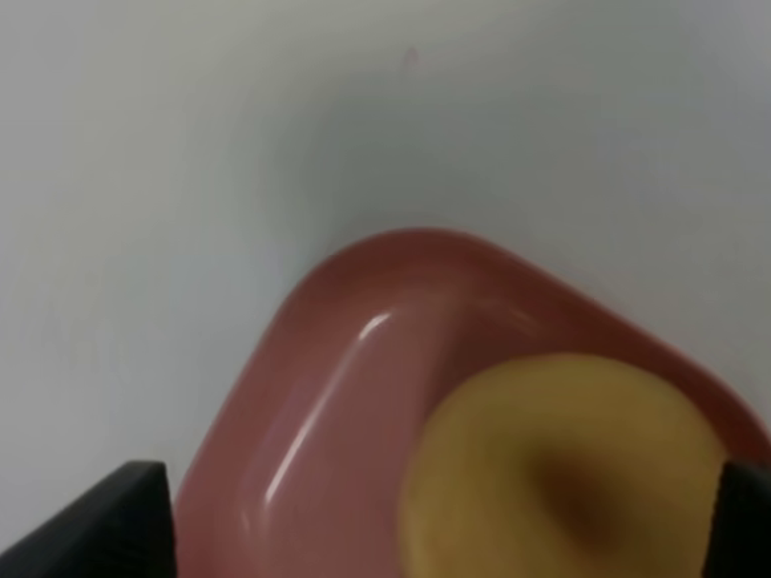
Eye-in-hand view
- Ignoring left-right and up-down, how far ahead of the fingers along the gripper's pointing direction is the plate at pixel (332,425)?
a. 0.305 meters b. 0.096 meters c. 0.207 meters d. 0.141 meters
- b
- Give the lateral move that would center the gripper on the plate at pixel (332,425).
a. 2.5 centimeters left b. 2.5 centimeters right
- a
